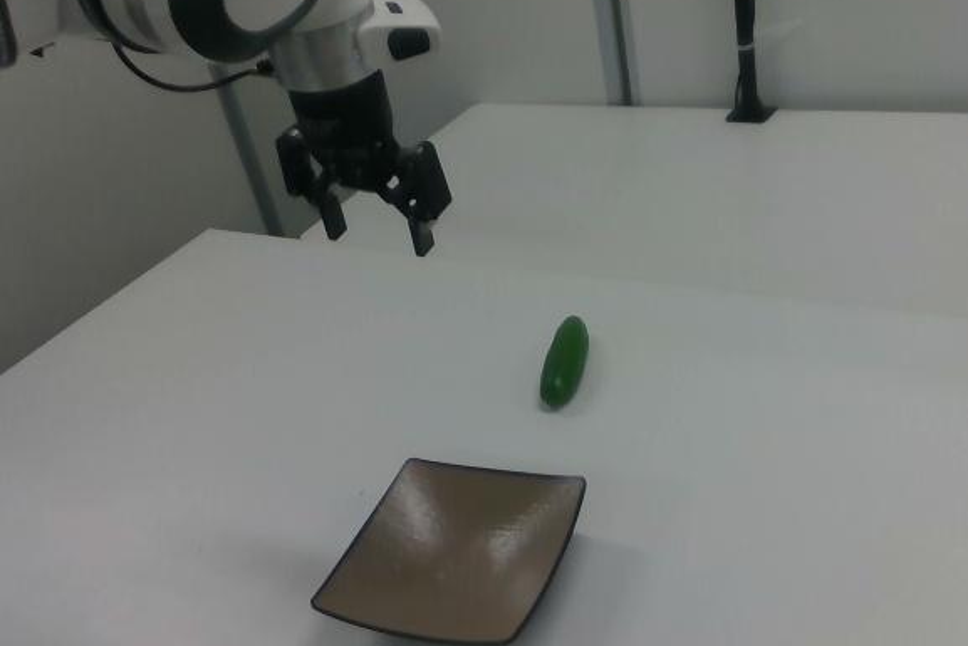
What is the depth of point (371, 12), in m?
0.759
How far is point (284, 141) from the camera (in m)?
0.854
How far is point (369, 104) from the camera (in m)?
0.789
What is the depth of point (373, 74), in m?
0.797
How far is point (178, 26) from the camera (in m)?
0.638
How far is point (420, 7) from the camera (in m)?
0.790
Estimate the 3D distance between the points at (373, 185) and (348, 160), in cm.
3.0
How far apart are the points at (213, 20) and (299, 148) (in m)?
0.227
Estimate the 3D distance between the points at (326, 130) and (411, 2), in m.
0.121
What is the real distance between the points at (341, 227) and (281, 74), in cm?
18.5
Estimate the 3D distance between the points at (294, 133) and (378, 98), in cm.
10.7
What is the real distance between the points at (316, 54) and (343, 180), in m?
0.137
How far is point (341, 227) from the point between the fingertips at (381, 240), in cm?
4.4
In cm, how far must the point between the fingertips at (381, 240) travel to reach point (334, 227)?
4.5
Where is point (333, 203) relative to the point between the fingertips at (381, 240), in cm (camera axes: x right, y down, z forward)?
-4.3, -3.3, -0.1
